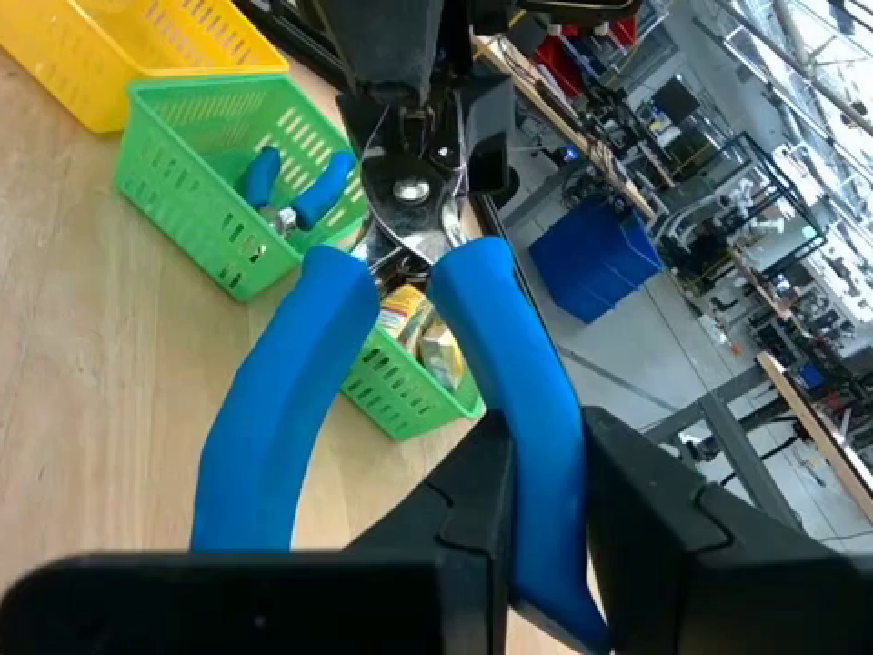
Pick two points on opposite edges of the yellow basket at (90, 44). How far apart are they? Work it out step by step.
Actual span ≈ 14.7 cm
Opposite edges: (24, 66), (286, 66)
Span in pixels = 286 − 24 = 262 px
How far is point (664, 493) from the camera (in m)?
0.071
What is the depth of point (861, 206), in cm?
430.4
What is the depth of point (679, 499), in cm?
7.0
